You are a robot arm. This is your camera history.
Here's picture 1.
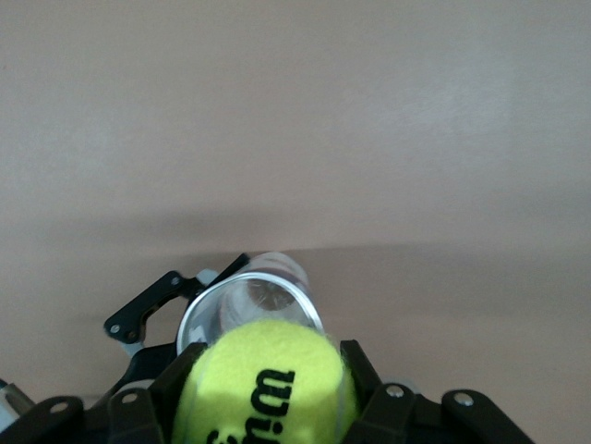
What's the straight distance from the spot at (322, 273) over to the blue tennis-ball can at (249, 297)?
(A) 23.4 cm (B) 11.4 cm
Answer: B
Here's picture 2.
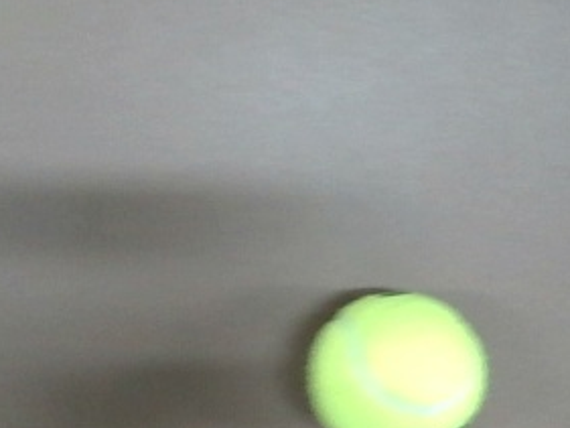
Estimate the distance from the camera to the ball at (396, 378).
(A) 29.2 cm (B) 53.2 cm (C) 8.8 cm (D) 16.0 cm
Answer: A
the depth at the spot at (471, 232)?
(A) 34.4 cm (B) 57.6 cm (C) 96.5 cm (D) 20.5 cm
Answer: A
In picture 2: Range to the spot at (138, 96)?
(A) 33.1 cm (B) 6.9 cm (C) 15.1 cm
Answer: A
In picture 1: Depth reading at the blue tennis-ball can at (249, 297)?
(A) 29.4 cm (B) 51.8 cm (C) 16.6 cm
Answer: A
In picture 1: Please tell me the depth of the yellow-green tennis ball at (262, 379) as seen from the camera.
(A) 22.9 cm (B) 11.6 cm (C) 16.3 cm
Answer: B
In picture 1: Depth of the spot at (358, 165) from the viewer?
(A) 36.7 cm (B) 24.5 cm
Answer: A
